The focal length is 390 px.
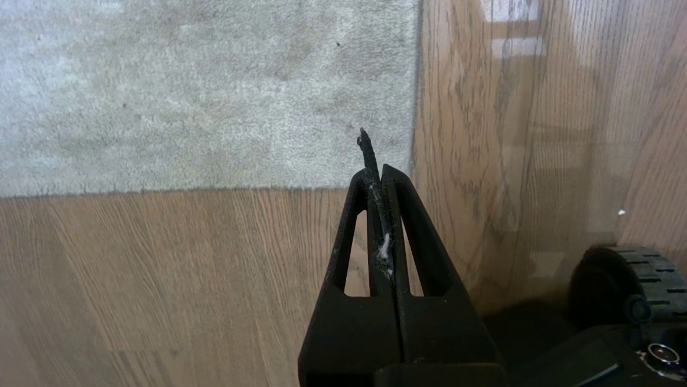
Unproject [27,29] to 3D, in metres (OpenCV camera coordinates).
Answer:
(-0.346, -0.179, 0.421)

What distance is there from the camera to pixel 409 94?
1.432 feet

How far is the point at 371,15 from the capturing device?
0.402m

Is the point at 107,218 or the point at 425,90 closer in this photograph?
the point at 425,90

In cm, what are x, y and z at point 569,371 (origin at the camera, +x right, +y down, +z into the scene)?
(20.1, 15.8, 33.6)

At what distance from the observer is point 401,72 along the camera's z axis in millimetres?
425

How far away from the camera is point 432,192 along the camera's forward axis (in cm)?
49.6

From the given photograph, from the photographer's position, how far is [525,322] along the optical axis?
524mm

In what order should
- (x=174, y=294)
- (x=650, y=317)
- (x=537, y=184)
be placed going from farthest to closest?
(x=174, y=294) > (x=537, y=184) > (x=650, y=317)

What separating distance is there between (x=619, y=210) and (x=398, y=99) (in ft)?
1.107

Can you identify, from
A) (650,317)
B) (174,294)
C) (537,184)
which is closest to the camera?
(650,317)

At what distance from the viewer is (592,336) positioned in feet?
1.156

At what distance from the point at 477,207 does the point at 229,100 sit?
1.103 feet

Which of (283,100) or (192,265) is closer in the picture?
(283,100)

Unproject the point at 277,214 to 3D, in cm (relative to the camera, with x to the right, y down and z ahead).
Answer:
(-8.7, 2.8, 51.2)

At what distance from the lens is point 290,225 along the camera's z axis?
0.519 m

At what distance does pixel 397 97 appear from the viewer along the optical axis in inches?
17.09

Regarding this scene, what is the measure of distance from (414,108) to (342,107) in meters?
0.085

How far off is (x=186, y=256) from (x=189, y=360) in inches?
7.99

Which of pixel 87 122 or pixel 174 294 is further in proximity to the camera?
pixel 174 294

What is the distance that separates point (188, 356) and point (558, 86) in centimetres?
65.8

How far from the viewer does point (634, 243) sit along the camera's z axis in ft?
1.707

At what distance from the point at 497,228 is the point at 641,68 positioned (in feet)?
0.800
